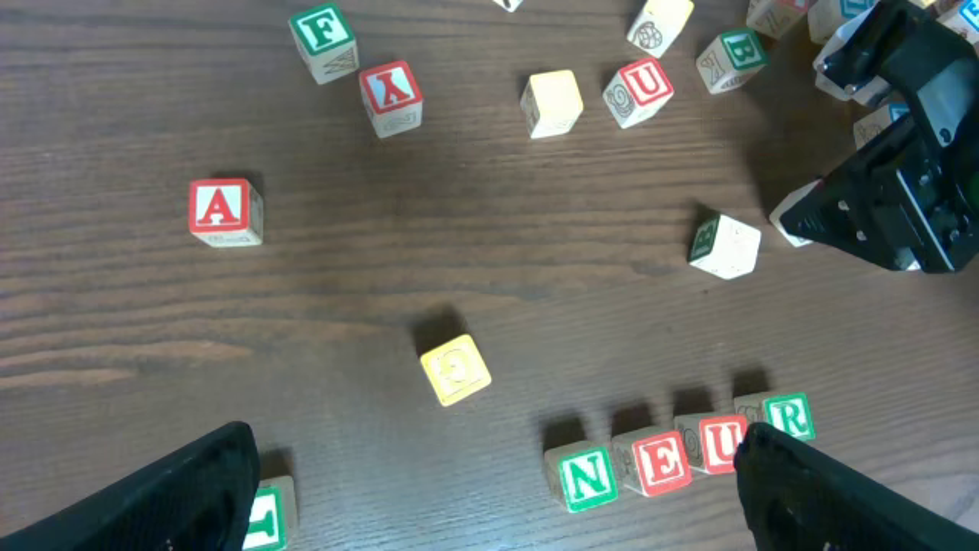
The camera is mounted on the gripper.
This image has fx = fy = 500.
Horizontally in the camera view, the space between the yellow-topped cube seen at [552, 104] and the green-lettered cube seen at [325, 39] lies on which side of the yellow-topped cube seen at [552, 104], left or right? left
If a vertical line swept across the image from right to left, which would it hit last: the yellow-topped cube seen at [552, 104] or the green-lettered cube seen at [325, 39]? the green-lettered cube
